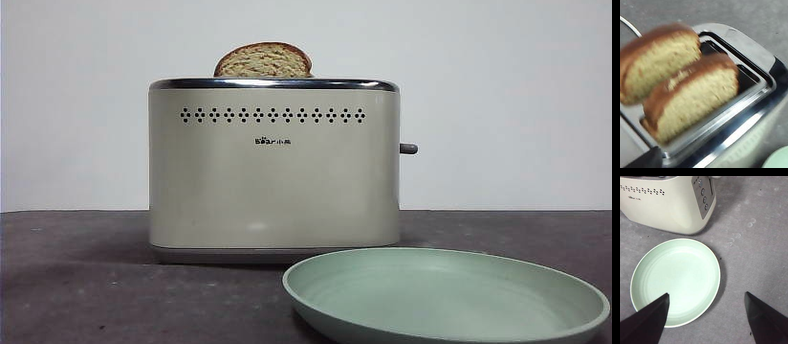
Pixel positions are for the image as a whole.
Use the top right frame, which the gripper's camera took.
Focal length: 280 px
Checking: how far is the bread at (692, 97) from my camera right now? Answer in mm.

Close to 257 millimetres.

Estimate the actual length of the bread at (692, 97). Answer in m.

My estimate is 0.102 metres.

